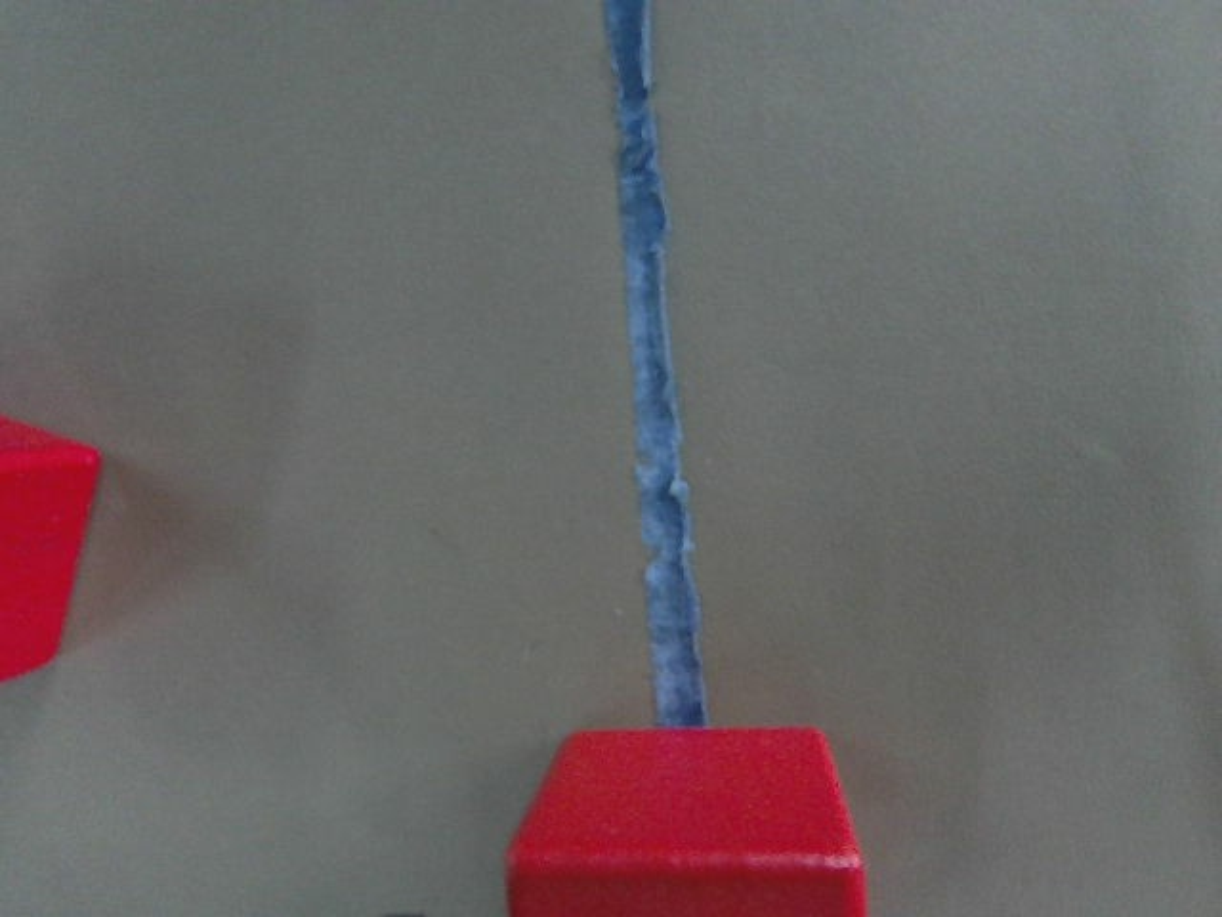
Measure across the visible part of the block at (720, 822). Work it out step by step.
Physical size ≈ 4.8 cm
Endpoints: (524, 822), (850, 822)
Size in pixels = 850 - 524 = 326 px
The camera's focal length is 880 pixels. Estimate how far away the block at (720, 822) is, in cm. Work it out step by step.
Depth = focal length × physical size / size in pixels = 880 × 4.8 / 326 = 13.0 cm
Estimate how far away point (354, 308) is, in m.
0.176
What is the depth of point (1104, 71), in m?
0.155
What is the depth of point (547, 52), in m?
0.168
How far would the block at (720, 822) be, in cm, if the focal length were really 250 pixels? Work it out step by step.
Depth = focal length × physical size / size in pixels = 250 × 4.8 / 326 = 3.7 cm
